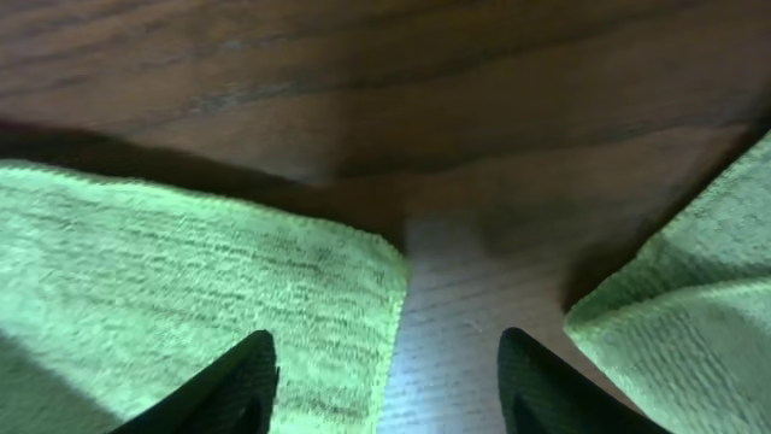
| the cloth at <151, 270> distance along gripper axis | 3 cm |
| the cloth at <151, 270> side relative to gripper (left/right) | Left |
